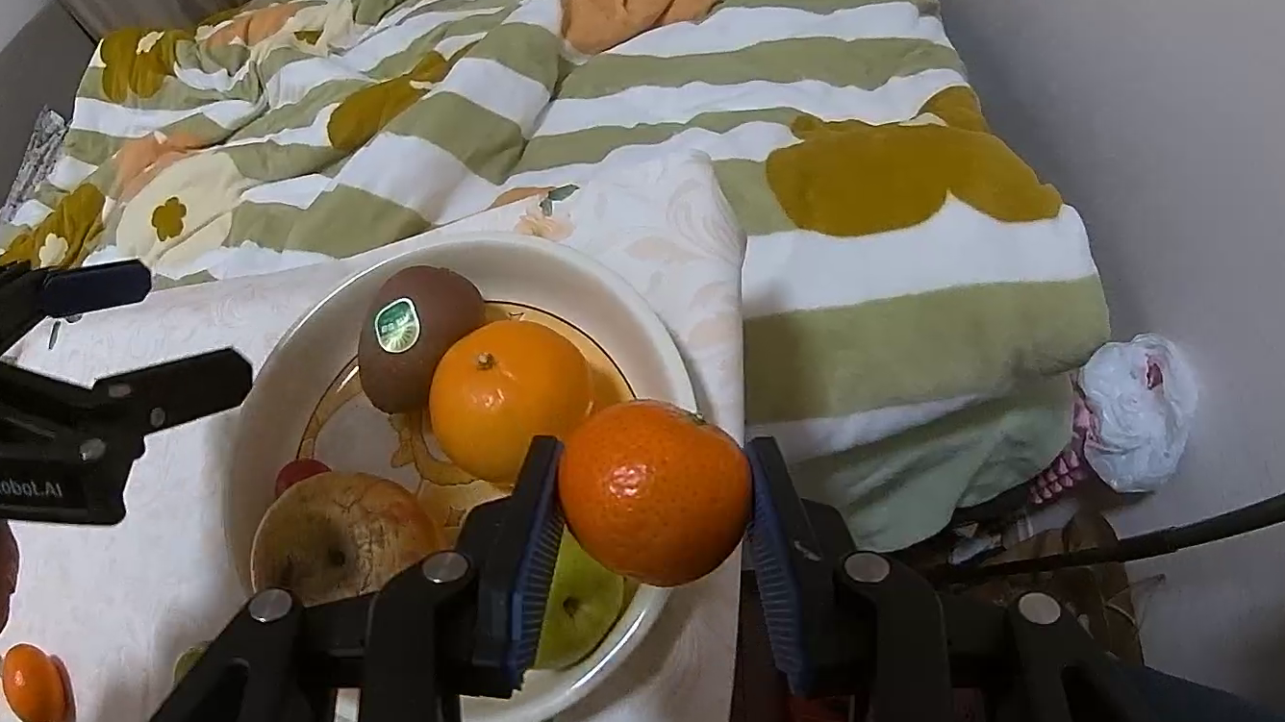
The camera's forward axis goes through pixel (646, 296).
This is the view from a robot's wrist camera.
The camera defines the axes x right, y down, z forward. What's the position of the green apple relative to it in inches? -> [-0.7, 3.2, 6.0]
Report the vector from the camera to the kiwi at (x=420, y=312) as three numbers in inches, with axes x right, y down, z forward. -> [-3.4, 0.1, 8.3]
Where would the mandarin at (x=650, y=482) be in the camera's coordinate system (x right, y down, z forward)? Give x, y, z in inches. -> [0.0, 1.2, 3.9]
